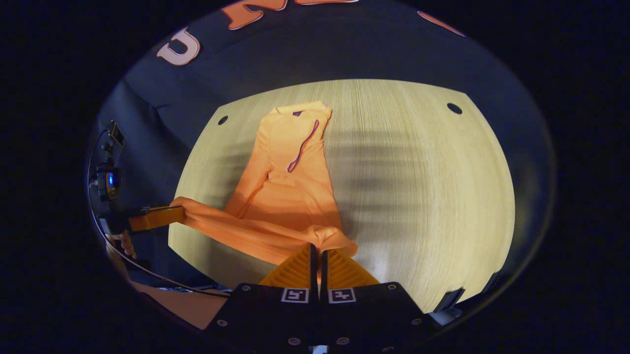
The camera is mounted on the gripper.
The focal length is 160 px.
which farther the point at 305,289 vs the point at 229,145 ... The point at 229,145
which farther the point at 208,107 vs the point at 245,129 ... The point at 208,107
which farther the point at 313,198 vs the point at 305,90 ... The point at 305,90
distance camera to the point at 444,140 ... 10.7 in
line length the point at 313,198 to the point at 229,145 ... 14.0 in
